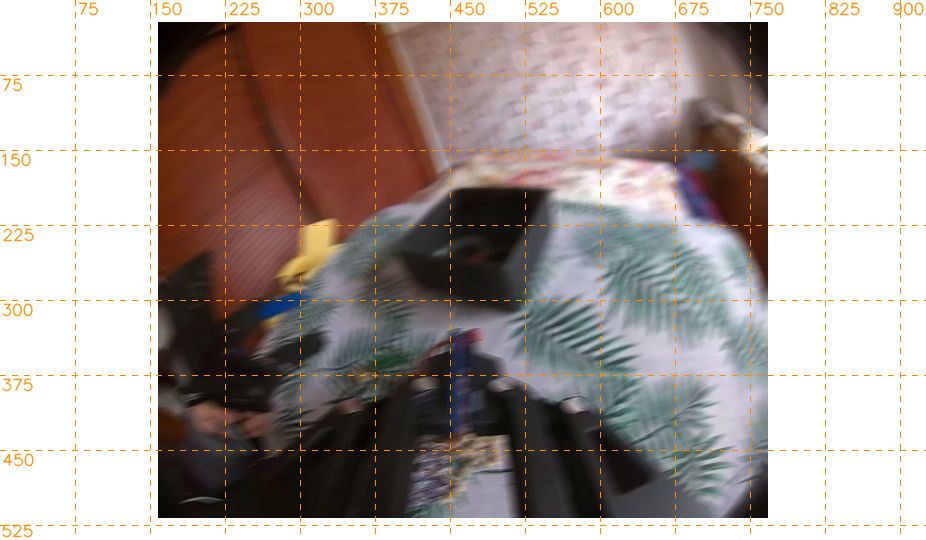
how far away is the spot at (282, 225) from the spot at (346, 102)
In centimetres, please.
63.7

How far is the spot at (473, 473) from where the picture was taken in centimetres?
11.8

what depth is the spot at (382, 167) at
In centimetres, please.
105.7

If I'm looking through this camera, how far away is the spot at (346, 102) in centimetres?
75.7

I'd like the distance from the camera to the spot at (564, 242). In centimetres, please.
24.4

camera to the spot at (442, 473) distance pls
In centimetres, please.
11.2

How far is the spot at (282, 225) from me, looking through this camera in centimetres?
69.1

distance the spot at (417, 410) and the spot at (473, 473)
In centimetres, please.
10.3

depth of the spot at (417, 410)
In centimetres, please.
6.8

